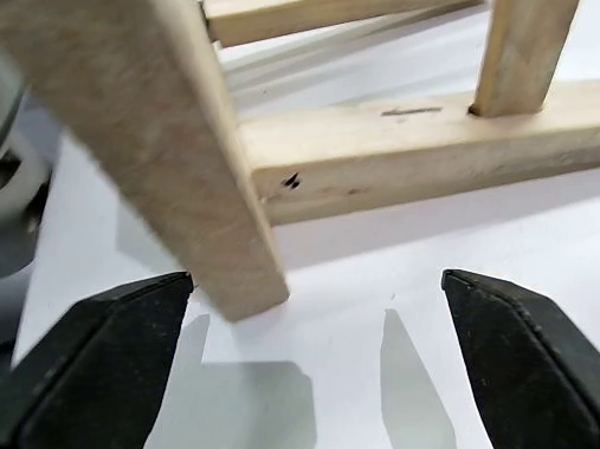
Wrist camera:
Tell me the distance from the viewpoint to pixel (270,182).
0.134 m
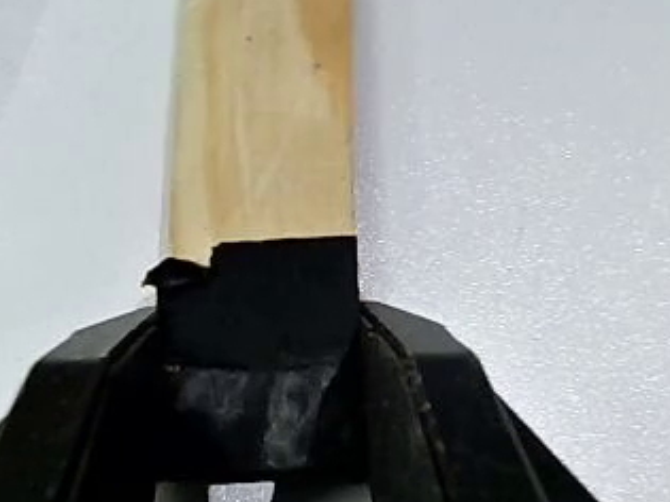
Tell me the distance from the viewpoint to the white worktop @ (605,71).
0.130 m
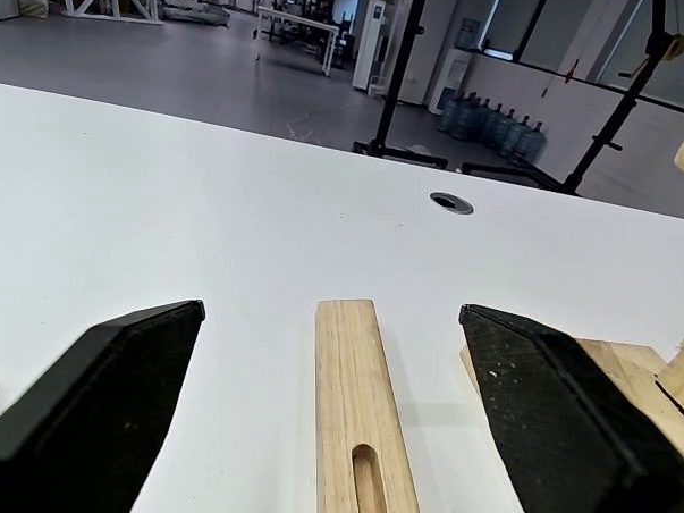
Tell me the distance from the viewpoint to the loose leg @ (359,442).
0.138 m
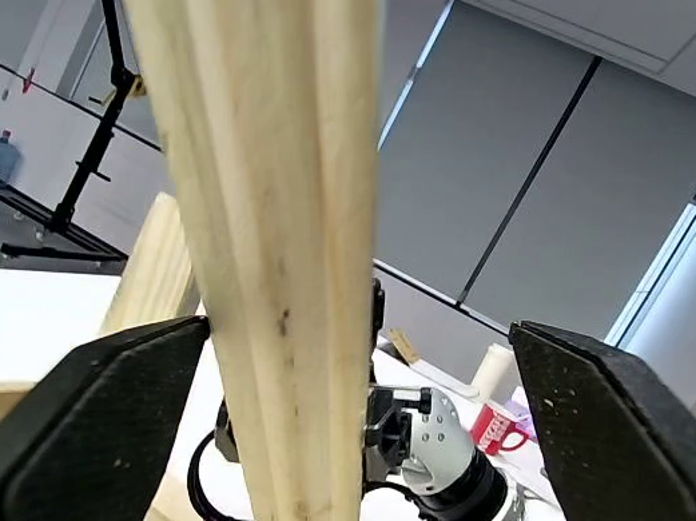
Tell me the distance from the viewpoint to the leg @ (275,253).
0.080 m
